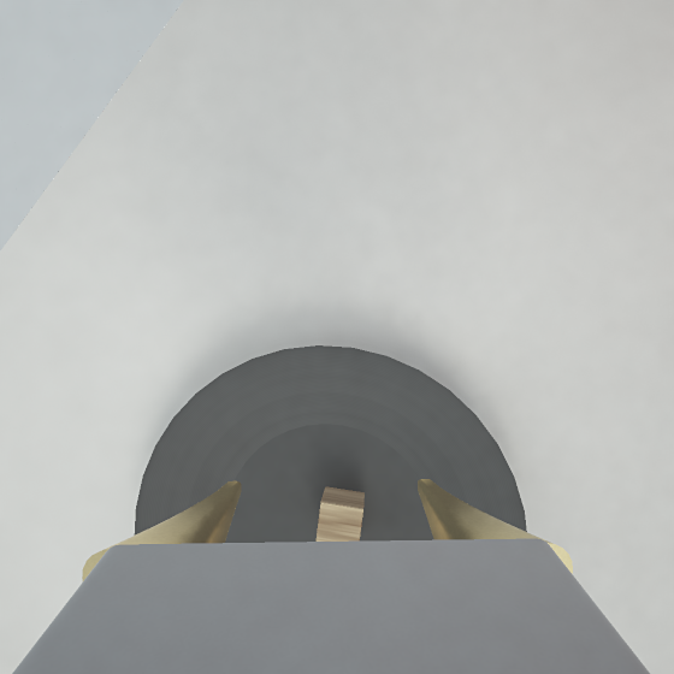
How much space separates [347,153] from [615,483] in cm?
21.9

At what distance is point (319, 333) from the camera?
230 millimetres

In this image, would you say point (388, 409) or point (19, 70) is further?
point (19, 70)

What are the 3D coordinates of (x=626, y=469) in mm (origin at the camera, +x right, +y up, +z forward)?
(147, -67, 218)

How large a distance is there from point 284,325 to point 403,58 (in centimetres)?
15.3

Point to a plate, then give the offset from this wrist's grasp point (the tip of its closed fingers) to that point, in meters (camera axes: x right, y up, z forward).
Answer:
[323,442], offset (-0.004, 0.003, 0.059)

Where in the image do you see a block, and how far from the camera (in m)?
[340,515], 0.206 m

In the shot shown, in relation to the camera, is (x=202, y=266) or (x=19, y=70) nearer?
(x=202, y=266)

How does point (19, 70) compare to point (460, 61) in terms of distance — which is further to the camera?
point (19, 70)

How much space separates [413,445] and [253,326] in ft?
0.345

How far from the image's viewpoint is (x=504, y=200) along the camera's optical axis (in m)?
0.221

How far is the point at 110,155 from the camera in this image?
9.41 inches

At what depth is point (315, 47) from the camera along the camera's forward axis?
0.228m

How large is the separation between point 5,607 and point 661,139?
17.22 inches

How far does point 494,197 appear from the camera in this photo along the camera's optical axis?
0.221 meters

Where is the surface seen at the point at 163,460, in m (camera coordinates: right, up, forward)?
(-0.089, -0.063, 0.220)

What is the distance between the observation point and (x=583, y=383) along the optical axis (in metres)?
0.219

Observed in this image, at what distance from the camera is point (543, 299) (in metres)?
0.220

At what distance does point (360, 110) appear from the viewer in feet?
0.743
